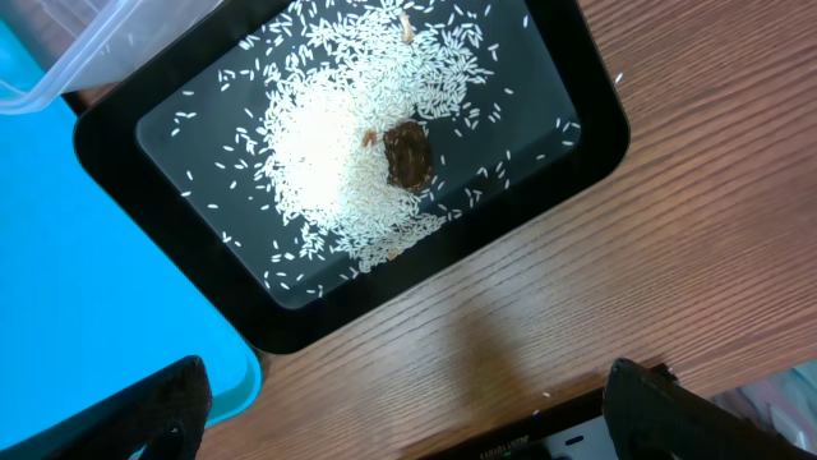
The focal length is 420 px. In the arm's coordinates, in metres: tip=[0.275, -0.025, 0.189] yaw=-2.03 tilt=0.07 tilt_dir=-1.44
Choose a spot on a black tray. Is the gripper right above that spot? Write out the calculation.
Black tray: at (118, 136)
Where the gripper would land: (390, 174)
Gap right in the image ≈ -0.164 m
Gap up in the image ≈ 0.026 m
Image right, in the arm's axes = (cos(yaw), sin(yaw)) = (cos(-2.03), sin(-2.03)) = (-0.443, -0.896)
Image up, in the arm's axes = (-sin(yaw), cos(yaw)) = (0.896, -0.443)
Move = gap right * image right + gap up * image up = -0.164 * (-0.443, -0.896) + 0.026 * (0.896, -0.443) = (0.096, 0.135) m
Target = tip + move = (0.275, -0.025) + (0.096, 0.135) = (0.371, 0.110) m
Distance to move = sqrt(0.096^2 + 0.135^2) = 0.166 m
Lined up (within 0.02 m)? 0.166 >= 0.02, so no
